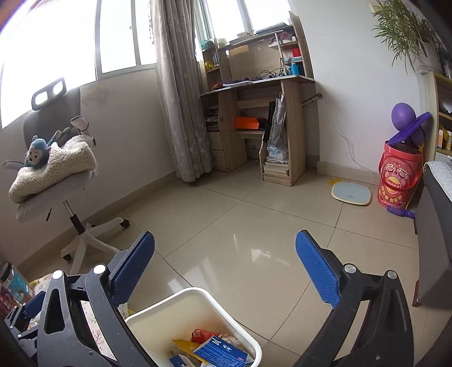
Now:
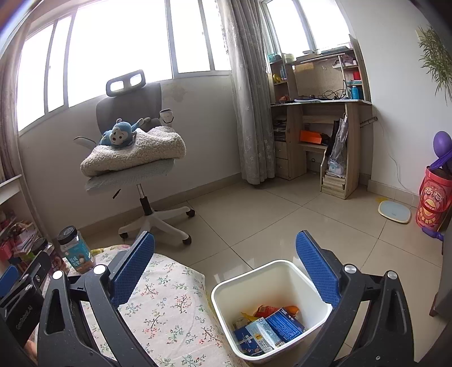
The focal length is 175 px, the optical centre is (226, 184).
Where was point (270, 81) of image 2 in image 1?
[202, 70]
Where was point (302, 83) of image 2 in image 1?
[237, 67]
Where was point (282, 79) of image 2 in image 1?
[214, 65]
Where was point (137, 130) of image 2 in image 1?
[52, 145]
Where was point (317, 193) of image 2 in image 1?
[259, 183]
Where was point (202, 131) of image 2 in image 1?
[129, 132]
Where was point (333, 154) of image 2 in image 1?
[271, 139]
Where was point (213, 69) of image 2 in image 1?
[139, 63]
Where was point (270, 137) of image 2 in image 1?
[202, 129]
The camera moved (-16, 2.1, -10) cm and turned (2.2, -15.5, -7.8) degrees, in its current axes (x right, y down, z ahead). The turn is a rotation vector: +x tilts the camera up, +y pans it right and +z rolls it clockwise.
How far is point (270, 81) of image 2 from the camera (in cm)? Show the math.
Match in image 1: (202, 70)
Lens distortion: too large to triangulate
Estimated depth ≈ 159.2 cm
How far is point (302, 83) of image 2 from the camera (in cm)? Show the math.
Match in image 1: (237, 67)
Lens distortion: too large to triangulate
Estimated depth ≈ 144.2 cm
